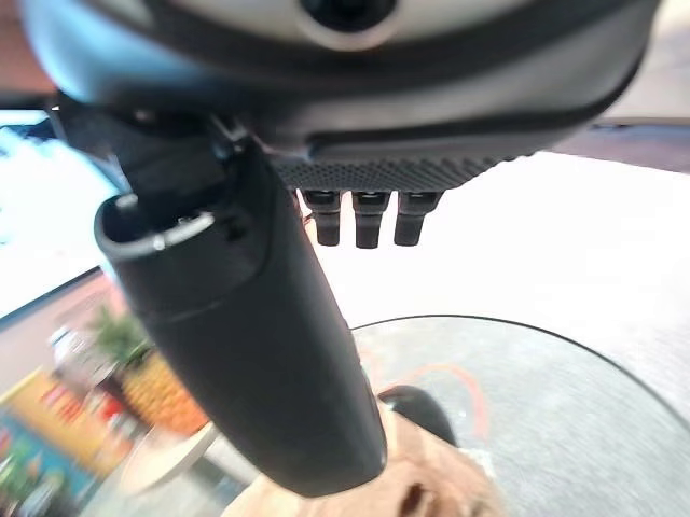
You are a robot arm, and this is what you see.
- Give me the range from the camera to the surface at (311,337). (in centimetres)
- Roughly 7.8 centimetres.
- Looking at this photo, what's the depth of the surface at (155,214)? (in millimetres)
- About 62 millimetres.
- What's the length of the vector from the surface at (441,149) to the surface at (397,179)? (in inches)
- About 0.8 inches, straight-line.
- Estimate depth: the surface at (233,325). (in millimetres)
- About 69 millimetres from the camera.
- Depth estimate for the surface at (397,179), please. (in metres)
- 0.081 metres or so.
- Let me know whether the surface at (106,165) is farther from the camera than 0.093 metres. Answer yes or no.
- no
